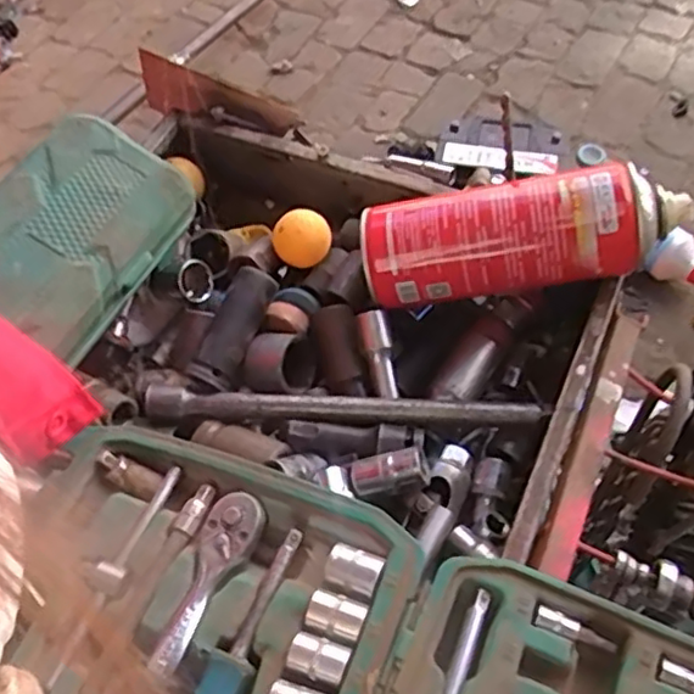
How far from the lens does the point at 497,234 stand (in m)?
0.415

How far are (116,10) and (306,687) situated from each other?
1.911m

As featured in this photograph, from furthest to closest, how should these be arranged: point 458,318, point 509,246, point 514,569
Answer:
point 458,318, point 509,246, point 514,569

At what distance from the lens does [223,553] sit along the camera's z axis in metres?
0.338

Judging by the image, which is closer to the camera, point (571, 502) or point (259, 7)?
point (571, 502)

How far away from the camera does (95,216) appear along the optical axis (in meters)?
0.450

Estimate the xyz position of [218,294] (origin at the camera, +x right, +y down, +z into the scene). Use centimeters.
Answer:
(-8.8, -3.6, 50.4)

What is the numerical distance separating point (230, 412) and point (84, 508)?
0.108 m

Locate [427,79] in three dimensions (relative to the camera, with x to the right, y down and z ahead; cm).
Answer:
(18.8, -61.8, 169.3)

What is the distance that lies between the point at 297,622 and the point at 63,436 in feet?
0.488

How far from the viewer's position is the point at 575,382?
15.93 inches

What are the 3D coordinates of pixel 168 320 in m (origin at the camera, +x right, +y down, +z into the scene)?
(-0.121, -0.018, 0.499)

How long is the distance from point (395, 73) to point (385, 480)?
1511mm

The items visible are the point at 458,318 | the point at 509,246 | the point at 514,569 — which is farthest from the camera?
the point at 458,318

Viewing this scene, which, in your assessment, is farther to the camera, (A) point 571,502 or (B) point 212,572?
(A) point 571,502

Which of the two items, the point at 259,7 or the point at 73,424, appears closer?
the point at 73,424

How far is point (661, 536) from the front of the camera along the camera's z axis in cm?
48.7

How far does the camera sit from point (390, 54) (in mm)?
1767

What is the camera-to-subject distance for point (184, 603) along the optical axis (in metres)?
0.327

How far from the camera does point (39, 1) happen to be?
1919 mm

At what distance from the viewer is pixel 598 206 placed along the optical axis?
0.397 m

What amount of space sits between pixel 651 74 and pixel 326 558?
1.730 metres

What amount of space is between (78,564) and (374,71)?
62.66 inches
